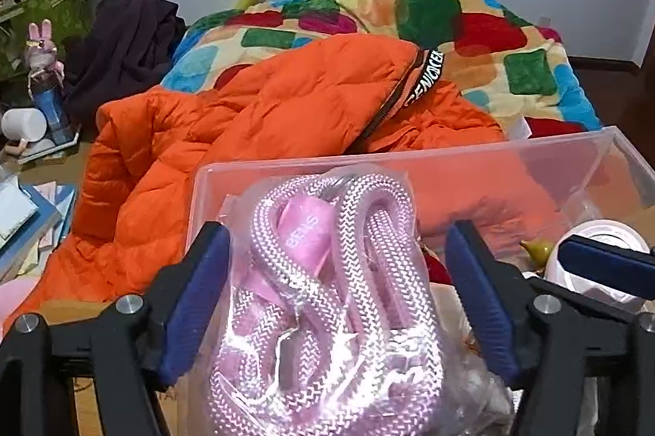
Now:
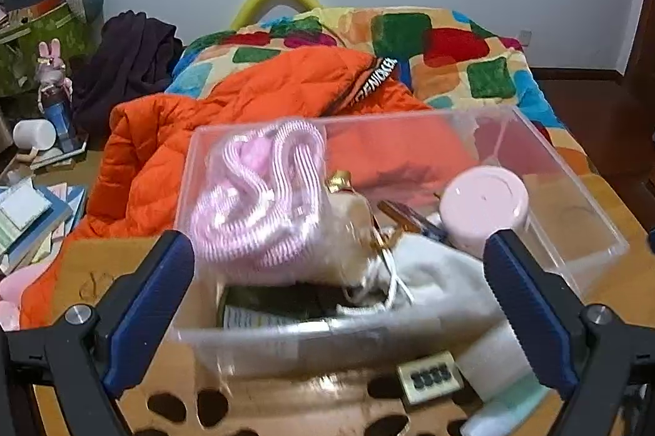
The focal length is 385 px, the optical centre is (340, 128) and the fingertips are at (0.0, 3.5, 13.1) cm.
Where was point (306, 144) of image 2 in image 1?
[386, 209]
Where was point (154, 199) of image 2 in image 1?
[147, 239]
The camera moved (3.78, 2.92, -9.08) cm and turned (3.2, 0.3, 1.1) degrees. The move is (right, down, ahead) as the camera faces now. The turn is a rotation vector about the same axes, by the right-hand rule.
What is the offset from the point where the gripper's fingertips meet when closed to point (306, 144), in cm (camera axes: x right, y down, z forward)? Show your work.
Match in image 1: (386, 209)
Lens distortion: small
Corrected for the turn = (386, 209) rotated by (-3.2, -0.3, -1.1) degrees = (386, 231)
Shift in y = 231 - 144 = 87 px
Pixels from centre = 231 - 128 = 103 px
Depth = (focal length · move down - pixels from centre · move ahead) / shift = (385 · 2.92 - 103 · (-9.08)) / 87 = (1124.2 - (-935.24)) / 87 = 2059.44 / 87 = 23.7 cm
Right of the camera = (x - centre x) · depth / focal length = (306 - 340) · 23.7 / 385 = -2.1 cm
Down from the camera = (y - centre y) · depth / focal length = (144 - 128) · 23.7 / 385 = 1.0 cm
From the fingertips = (right, down, depth) - fingertips = (-2.1, 1.0, 23.7) - (0.0, 3.5, 13.1) = (-2.1, -2.5, 10.6) cm
Between the fingers? no
